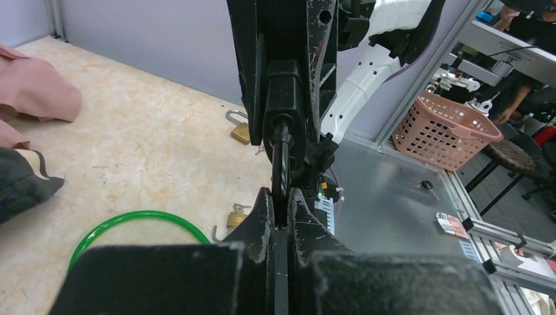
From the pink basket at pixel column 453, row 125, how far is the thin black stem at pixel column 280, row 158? 84.0 centimeters
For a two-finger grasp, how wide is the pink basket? 25.5 centimeters
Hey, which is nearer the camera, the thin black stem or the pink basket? The thin black stem
